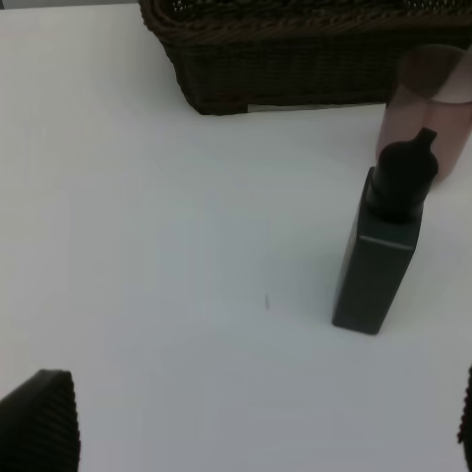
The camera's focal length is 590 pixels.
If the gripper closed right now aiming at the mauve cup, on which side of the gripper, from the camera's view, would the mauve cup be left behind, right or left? right
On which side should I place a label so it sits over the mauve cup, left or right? right
